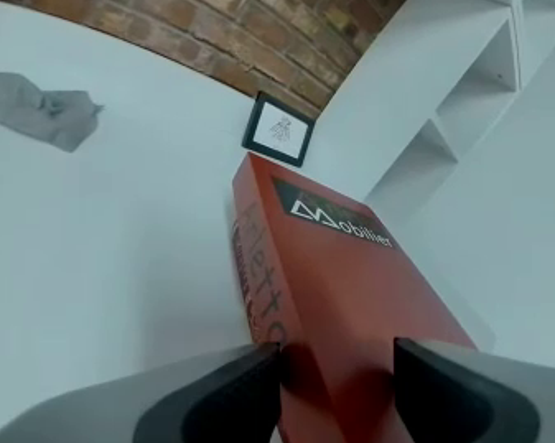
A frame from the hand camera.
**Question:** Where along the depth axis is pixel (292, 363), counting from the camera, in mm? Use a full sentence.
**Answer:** From the viewpoint of this photo, pixel (292, 363) is 115 mm away.

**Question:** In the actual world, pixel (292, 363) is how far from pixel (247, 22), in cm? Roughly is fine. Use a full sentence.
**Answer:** In the real scene, pixel (292, 363) and pixel (247, 22) are separated by 56 cm, point to point.

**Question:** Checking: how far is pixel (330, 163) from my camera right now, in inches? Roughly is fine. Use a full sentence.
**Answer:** In this image, the depth of pixel (330, 163) is roughly 20 in.

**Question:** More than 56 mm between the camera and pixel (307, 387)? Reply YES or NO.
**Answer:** YES

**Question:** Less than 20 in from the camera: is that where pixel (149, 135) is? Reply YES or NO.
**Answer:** YES

